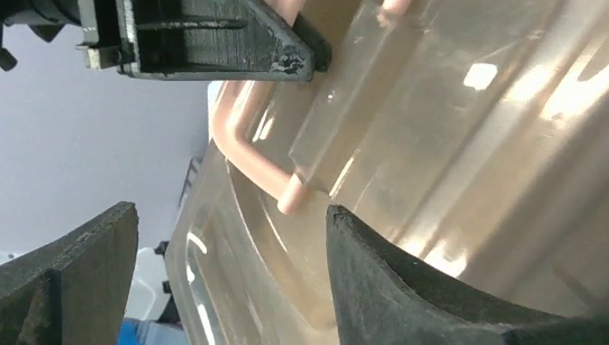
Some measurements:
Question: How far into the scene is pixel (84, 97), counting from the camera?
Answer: ~68.5 centimetres.

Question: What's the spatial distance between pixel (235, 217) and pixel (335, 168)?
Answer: ~9.1 centimetres.

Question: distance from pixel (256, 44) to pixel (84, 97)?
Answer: ~57.2 centimetres.

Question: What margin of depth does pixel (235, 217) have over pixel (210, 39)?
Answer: ~7.1 centimetres.

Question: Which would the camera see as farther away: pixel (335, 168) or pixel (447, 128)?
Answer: Pixel (335, 168).

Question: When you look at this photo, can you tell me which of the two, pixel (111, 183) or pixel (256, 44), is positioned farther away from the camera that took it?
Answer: Pixel (111, 183).

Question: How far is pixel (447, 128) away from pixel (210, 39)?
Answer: ~10.6 centimetres.

